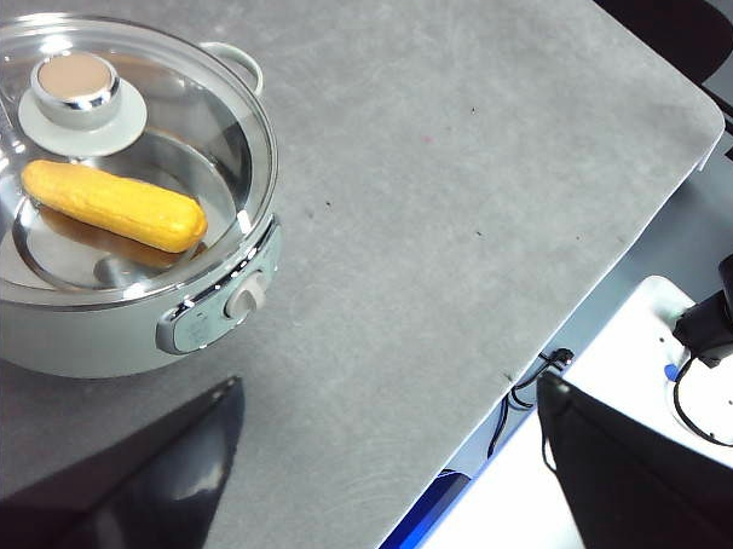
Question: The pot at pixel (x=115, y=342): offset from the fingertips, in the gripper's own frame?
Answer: Left by 17.6 cm, down by 8.9 cm, forward by 20.2 cm.

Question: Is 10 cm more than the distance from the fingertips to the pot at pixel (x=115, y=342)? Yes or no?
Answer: No.

